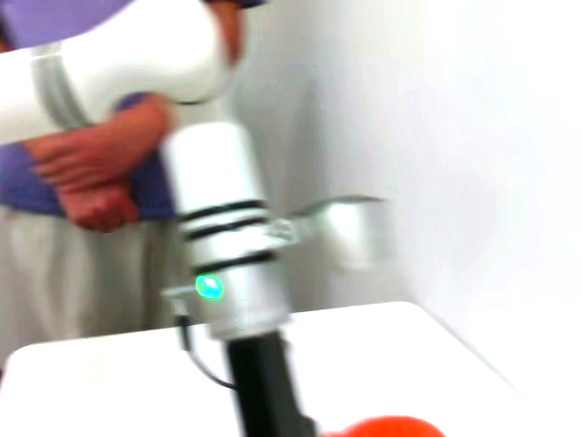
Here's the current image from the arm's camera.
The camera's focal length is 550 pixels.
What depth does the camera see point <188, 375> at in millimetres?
650
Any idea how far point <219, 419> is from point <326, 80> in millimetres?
623
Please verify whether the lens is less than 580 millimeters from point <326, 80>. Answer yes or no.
No.
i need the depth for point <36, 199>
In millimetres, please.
849
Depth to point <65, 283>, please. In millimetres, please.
911
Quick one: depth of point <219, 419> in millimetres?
577
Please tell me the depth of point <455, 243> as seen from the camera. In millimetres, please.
709
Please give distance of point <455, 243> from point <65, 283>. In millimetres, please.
623
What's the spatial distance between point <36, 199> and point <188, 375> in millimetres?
399
